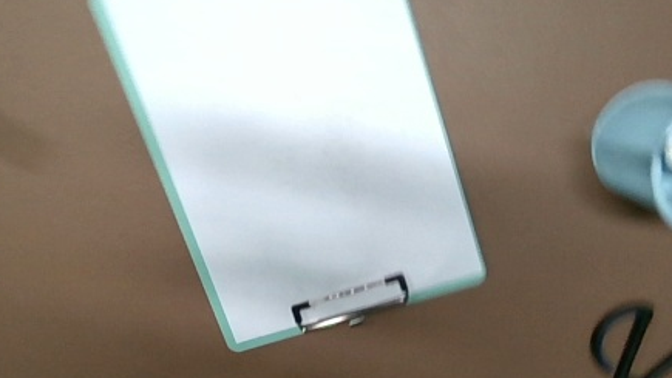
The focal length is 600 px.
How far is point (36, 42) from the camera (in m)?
0.465
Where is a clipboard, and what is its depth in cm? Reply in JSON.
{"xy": [264, 48], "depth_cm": 44.8}
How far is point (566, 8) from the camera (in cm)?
42.3
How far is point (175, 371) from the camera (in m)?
0.524
